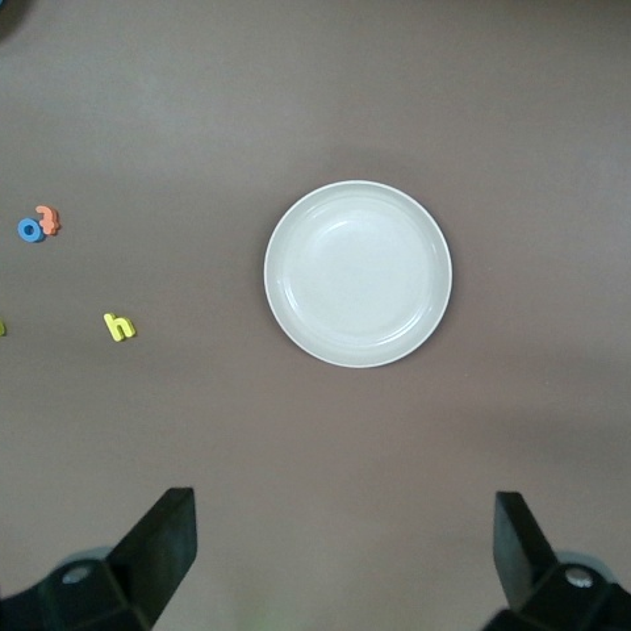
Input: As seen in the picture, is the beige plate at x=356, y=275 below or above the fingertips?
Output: above
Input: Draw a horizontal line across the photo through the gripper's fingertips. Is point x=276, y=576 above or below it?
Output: below
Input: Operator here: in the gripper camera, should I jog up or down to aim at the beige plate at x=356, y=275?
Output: up
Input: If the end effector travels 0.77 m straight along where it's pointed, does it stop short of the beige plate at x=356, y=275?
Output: no
